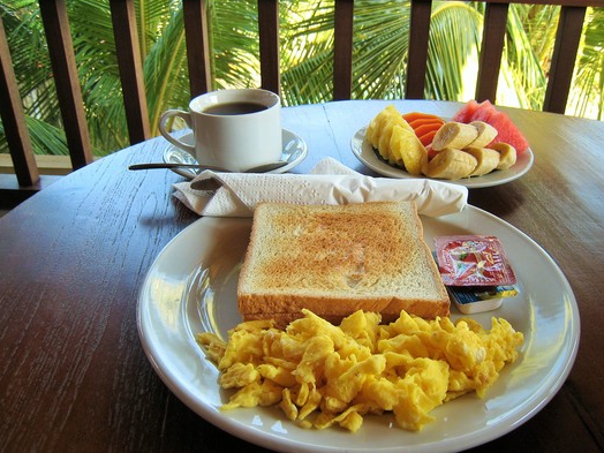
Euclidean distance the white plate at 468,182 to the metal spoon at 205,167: 21 cm
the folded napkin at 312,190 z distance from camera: 56 cm
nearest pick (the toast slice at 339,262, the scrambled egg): the scrambled egg
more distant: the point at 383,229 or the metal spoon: the metal spoon
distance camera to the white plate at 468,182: 59 cm
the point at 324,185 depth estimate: 56 cm
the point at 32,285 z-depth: 49 cm
